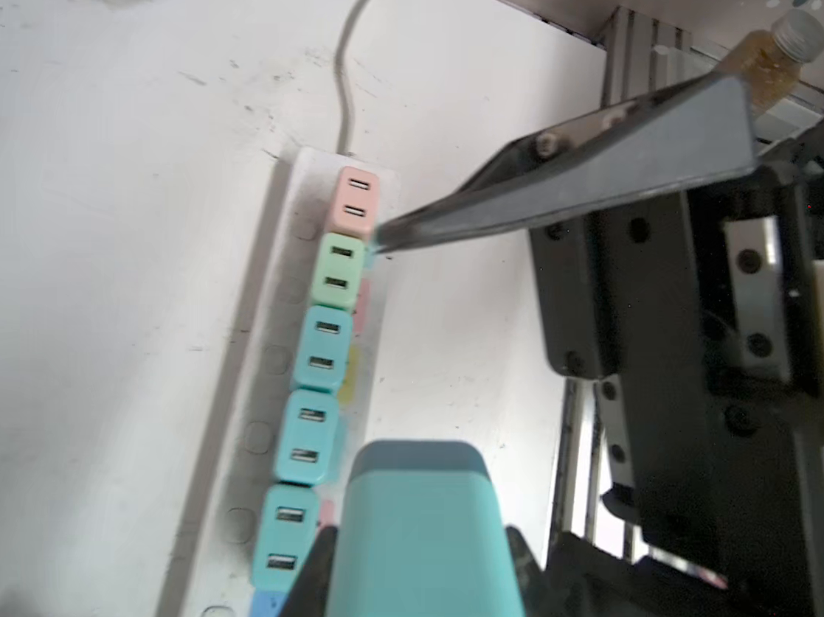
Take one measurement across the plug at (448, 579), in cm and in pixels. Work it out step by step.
Real size ≈ 2.5 cm
Edge pixels: (330, 579), (516, 579)
Size in the image = 516 − 330 = 186 px
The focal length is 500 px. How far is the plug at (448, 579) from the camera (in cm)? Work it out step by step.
Distance = focal length × real size ÷ size in the image = 500 × 2.5 ÷ 186 = 6.7 cm
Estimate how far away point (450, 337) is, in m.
0.363
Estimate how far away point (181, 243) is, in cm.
33.8
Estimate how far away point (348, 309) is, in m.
0.276
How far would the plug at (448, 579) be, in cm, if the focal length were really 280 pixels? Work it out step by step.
Distance = focal length × real size ÷ size in the image = 280 × 2.5 ÷ 186 = 3.8 cm
